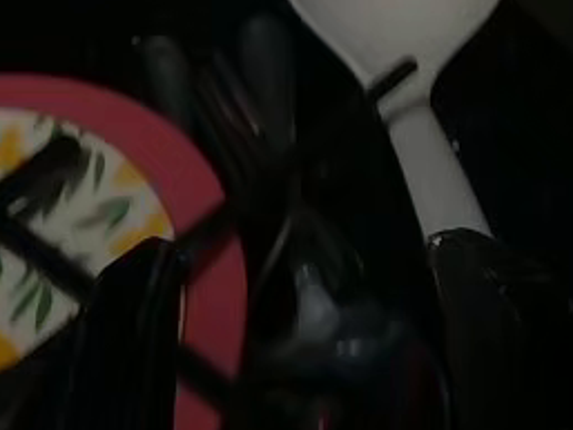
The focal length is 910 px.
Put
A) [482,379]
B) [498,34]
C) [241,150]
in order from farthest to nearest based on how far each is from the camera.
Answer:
1. [498,34]
2. [241,150]
3. [482,379]

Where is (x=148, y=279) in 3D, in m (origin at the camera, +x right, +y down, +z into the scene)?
(-0.015, 0.007, 0.099)

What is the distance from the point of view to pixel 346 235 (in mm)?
212

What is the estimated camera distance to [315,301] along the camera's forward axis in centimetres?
19.8

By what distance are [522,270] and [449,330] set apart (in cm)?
1.0

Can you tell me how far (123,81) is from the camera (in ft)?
0.947

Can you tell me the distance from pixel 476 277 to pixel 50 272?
0.141 meters

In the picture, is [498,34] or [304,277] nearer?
[304,277]

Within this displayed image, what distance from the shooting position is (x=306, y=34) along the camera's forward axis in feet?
0.932

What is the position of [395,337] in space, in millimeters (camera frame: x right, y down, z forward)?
(21, 24, 184)

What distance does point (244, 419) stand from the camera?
17.3 centimetres

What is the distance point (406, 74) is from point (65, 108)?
0.099 meters

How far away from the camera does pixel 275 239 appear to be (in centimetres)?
21.2

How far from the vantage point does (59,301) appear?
21.6 cm

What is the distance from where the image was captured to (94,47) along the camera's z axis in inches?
12.12

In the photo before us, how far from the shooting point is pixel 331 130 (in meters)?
0.229

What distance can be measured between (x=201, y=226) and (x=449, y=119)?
0.282ft

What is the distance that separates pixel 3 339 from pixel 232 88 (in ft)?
0.296

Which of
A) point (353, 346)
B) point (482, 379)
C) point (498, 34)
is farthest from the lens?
point (498, 34)

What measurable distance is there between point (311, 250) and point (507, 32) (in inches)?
4.65

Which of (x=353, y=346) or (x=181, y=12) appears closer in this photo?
(x=353, y=346)

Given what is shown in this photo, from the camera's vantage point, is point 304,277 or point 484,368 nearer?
point 484,368

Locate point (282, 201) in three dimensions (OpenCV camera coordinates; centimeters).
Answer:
(-0.1, -0.4, 21.7)
